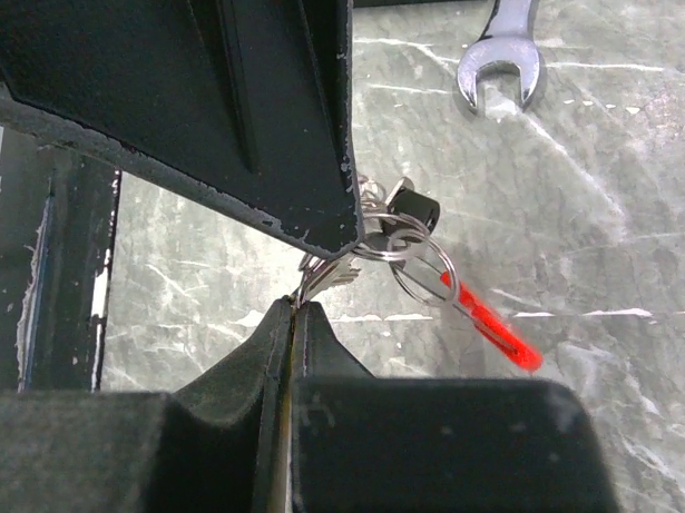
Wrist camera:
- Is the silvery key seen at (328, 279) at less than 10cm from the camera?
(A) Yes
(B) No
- (B)
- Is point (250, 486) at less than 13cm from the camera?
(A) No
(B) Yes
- (B)
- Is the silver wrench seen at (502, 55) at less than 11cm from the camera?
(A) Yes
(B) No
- (B)
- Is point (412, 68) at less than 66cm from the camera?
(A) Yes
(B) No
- (A)
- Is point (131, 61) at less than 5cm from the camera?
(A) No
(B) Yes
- (A)
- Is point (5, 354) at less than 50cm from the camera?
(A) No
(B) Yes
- (B)
